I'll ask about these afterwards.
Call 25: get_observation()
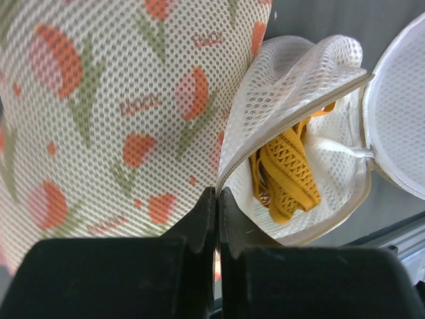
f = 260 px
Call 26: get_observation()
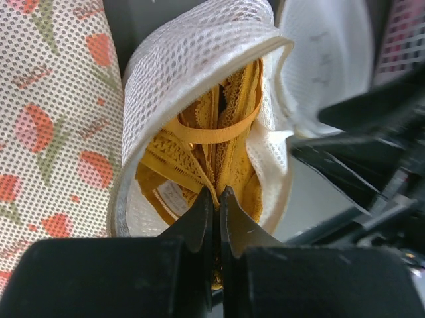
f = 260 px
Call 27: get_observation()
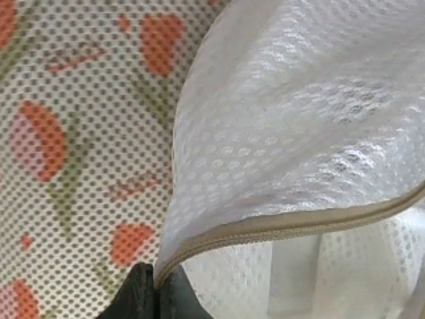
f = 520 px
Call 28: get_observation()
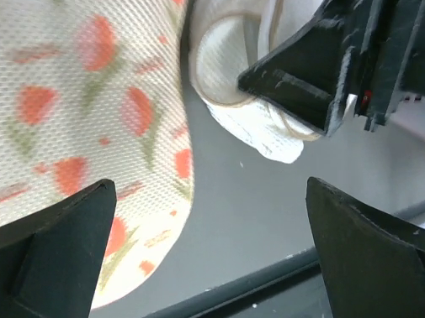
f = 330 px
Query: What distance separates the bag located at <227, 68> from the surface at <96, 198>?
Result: 0.146 meters.
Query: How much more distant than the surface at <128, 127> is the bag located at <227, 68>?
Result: 0.037 meters.
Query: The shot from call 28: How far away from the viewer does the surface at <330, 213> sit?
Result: 0.120 meters.
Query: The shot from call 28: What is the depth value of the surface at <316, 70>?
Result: 0.187 meters.
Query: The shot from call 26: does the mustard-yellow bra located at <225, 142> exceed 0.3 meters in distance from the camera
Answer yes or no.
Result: No.
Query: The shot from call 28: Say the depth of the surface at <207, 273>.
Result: 0.323 meters.
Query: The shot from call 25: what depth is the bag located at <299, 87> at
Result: 0.150 meters.
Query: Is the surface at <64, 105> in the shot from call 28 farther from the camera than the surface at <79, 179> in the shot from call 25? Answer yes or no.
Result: Yes.
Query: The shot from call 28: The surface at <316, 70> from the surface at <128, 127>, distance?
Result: 0.115 meters.
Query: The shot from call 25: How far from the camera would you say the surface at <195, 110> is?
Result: 0.160 meters.
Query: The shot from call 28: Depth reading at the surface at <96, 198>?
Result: 0.125 meters.
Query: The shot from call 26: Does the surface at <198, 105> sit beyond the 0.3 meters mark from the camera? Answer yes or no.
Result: No.
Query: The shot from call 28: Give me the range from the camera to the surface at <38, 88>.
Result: 0.161 meters.
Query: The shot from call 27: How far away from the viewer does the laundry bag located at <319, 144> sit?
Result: 0.166 meters.
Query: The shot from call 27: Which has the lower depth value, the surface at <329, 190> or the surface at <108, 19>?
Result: The surface at <329, 190>.
